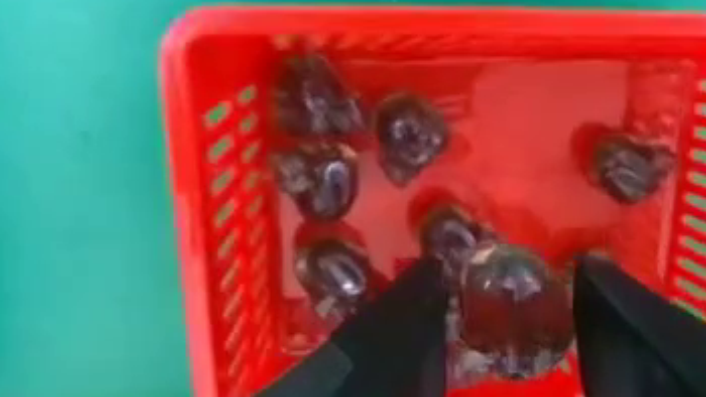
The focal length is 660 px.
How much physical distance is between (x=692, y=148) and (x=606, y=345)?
0.360 ft

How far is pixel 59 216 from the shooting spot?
0.16m

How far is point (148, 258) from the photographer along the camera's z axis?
0.17 meters

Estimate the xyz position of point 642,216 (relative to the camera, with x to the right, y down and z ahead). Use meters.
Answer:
(0.084, 0.005, 0.180)

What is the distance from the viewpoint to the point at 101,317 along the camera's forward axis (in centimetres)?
16.7

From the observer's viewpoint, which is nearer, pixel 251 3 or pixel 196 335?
pixel 196 335

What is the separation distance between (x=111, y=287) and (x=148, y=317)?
11 mm

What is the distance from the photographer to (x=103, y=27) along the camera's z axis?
0.494ft

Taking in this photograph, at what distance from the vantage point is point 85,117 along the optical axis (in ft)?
0.51

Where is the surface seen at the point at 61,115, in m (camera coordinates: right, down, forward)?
(-0.063, -0.018, 0.153)

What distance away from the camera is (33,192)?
0.514 feet

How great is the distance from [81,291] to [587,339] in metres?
0.12

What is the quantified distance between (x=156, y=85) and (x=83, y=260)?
45mm

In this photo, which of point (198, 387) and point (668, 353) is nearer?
point (668, 353)

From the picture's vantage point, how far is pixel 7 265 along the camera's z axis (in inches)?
6.28

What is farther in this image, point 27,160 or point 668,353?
point 27,160

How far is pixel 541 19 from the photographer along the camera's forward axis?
0.334 ft
